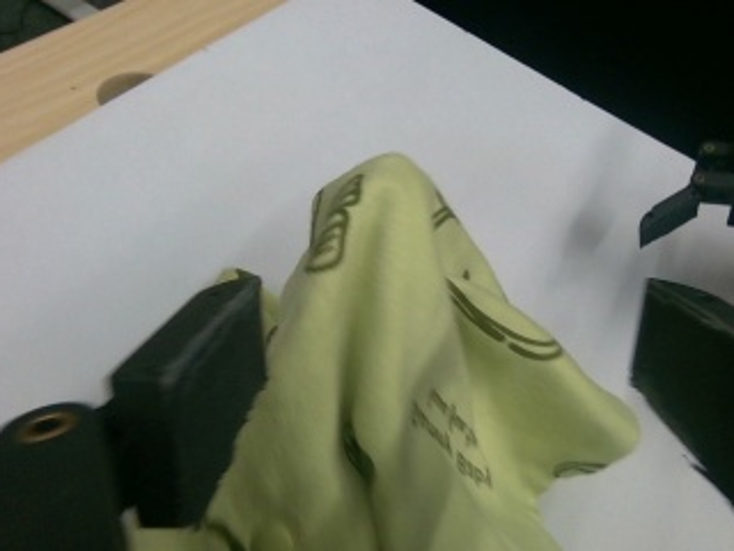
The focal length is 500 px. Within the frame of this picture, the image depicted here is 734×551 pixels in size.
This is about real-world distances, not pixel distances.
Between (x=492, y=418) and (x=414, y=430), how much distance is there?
2.07 inches

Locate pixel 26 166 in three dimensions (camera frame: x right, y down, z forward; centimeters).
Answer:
(-18.4, -5.9, 28.2)

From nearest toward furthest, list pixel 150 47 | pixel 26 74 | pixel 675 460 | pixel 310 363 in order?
pixel 310 363, pixel 675 460, pixel 26 74, pixel 150 47

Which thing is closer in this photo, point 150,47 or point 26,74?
point 26,74

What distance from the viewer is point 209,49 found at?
0.36 m

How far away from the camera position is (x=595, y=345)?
0.959 ft

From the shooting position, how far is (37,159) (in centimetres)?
28.5

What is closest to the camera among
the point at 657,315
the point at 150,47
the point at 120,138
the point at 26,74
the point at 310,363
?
the point at 657,315

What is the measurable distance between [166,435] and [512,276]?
272 millimetres

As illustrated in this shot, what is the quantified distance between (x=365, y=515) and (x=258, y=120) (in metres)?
0.28

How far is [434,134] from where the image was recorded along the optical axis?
36.4 cm

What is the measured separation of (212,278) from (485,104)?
0.26 m

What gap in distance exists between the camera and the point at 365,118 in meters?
0.36

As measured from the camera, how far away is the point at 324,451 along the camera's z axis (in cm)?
11.7

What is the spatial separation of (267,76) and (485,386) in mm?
288

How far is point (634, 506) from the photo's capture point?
24.3 centimetres

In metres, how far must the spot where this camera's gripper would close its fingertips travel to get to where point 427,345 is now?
0.03

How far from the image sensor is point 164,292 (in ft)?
0.84

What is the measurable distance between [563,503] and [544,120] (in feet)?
0.98

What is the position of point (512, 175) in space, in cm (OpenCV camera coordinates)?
(10.7, -7.3, 35.8)

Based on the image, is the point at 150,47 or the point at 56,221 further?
the point at 150,47

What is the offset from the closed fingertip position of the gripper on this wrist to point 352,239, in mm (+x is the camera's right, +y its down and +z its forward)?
(-23, -16, 20)

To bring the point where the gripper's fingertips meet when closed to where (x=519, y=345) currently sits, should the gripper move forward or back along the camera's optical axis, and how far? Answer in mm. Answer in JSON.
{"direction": "forward", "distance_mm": 46}

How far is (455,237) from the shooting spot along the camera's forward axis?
6.72 inches

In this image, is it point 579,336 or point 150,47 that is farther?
point 150,47

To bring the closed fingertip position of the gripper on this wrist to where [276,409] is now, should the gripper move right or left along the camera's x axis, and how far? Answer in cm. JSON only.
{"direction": "left", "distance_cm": 4.0}

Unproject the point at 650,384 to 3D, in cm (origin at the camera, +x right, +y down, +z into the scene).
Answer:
(5.2, 2.0, 8.8)
